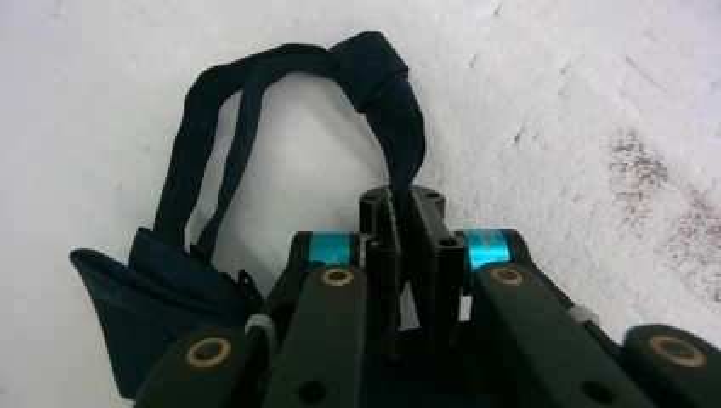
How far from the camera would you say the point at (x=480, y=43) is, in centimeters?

11.8 cm.

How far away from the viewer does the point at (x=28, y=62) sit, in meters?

0.125 m.

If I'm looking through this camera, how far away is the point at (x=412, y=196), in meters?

0.090 m.

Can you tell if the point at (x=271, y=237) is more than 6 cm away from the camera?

Yes.

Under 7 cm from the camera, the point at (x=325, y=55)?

No.

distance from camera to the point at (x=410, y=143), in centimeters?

9.3 cm.

